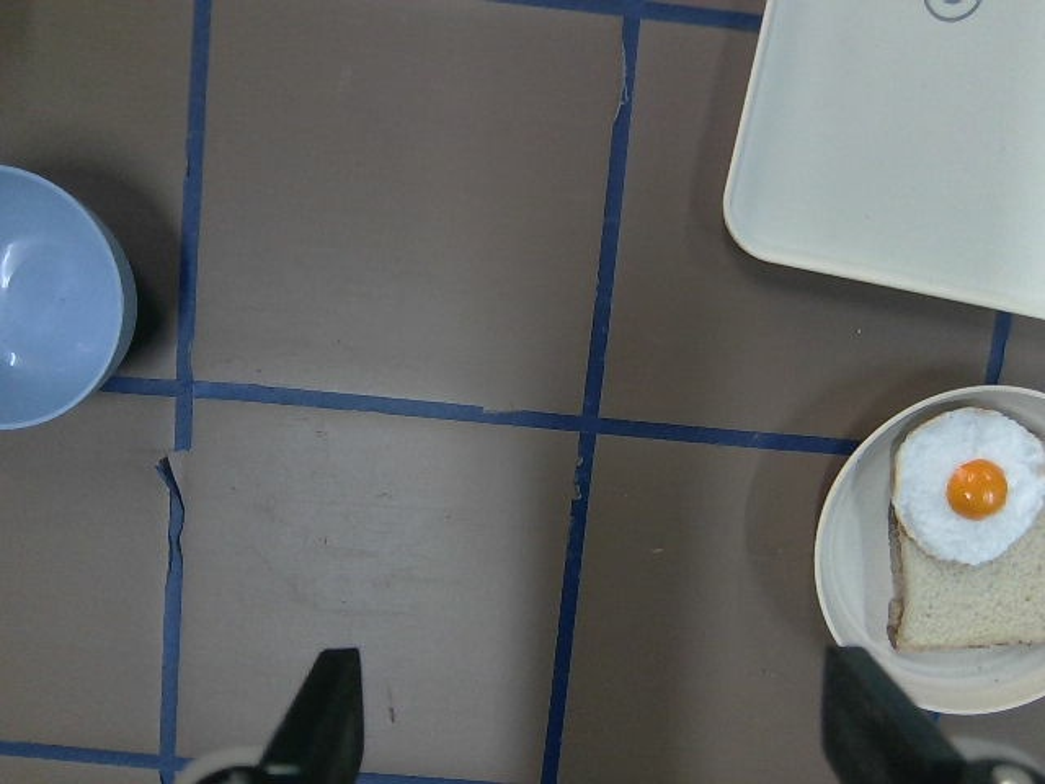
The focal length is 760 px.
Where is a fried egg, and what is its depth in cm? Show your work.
Pixel: (970, 466)
Edges: (968, 409), (968, 564)
Size in the image = 564 − 409 = 155 px
True size ≈ 9.2 cm
Depth = focal length × true size / size in the image = 760 × 9.2 / 155 = 45.1 cm
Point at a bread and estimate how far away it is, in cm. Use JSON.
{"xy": [949, 603], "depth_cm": 45.4}
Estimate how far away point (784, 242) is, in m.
0.44
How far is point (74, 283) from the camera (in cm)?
42.6
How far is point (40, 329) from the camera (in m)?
0.43
